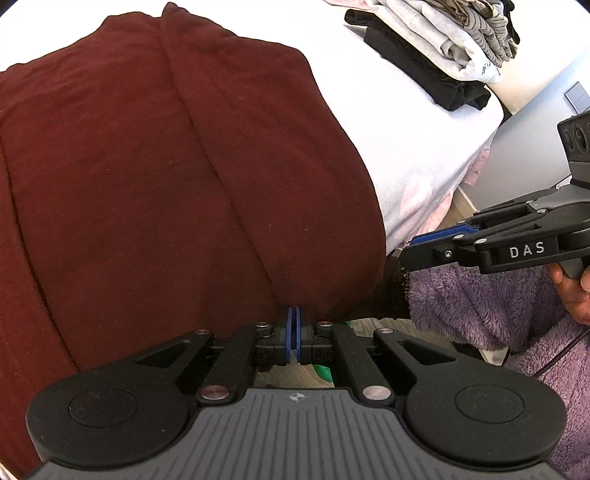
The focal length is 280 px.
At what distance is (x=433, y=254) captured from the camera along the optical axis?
0.172 metres

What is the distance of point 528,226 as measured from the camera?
111 millimetres

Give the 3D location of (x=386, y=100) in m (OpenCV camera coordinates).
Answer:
(0.109, -0.176, 0.288)

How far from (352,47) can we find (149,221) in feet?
1.250

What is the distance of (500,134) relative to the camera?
71.9 centimetres

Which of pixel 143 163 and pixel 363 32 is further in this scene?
pixel 363 32

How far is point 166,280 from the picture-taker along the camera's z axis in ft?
0.446

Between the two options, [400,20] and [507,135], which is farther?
[507,135]

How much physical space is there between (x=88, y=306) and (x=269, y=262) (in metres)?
0.109

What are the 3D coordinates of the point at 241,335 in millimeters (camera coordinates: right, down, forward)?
(-20, 32, 93)

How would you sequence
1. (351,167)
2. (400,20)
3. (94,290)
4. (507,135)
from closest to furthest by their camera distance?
(94,290) < (351,167) < (400,20) < (507,135)

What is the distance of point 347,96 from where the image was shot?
26.0 centimetres

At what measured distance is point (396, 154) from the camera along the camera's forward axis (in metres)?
0.252

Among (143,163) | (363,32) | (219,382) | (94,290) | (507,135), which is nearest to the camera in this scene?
(219,382)

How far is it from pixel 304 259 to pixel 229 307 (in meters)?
0.054

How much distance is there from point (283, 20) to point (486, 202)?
3.399 feet

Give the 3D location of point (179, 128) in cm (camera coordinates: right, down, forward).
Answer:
(-8.4, -8.3, 17.1)

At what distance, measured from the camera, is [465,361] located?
6.3 cm

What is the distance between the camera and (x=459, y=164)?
1.042 feet

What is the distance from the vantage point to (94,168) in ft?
0.455

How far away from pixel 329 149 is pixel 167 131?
4.83 inches

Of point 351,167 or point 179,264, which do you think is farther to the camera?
point 351,167

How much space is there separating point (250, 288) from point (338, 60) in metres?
0.307
